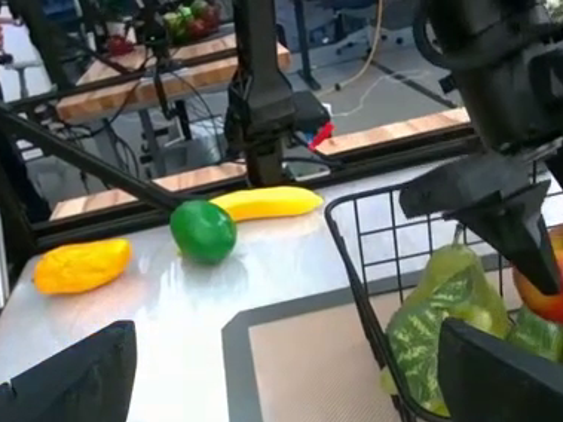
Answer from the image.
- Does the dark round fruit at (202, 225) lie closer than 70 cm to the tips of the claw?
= yep
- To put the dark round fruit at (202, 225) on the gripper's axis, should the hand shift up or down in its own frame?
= down
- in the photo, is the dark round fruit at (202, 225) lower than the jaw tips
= nope
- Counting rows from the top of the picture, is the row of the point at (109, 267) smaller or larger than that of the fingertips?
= smaller
